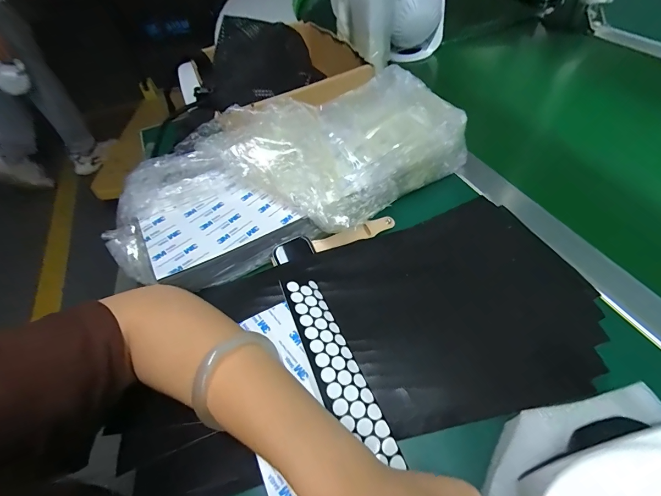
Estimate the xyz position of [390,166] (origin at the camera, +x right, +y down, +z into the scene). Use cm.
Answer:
(6.0, -8.0, 33.1)

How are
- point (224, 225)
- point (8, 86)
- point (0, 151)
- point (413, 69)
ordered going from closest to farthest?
point (224, 225), point (413, 69), point (8, 86), point (0, 151)

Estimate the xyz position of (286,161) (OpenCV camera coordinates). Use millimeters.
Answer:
(-44, -87, 336)

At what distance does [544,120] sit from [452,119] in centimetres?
64.4

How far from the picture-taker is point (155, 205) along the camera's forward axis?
34.2cm

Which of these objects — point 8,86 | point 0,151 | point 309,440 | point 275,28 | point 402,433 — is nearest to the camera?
point 309,440

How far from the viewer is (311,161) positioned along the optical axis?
13.23 inches

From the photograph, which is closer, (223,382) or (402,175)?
(223,382)

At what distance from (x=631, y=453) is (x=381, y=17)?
51.6 cm

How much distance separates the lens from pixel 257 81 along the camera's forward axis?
38.7 cm

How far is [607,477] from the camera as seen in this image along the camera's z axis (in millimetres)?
112

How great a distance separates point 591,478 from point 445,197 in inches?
11.72

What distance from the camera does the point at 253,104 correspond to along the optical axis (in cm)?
37.4

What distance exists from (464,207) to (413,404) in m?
0.22

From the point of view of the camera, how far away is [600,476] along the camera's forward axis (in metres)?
0.11

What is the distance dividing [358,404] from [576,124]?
0.86 m

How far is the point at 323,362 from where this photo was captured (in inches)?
9.10

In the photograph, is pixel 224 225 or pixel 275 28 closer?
pixel 224 225

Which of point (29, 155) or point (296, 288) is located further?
point (29, 155)

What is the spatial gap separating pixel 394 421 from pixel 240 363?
0.12 metres

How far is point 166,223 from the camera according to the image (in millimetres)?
331

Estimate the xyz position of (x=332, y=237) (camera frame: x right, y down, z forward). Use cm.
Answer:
(0.3, -1.1, 34.0)

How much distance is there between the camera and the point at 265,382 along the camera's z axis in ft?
0.69
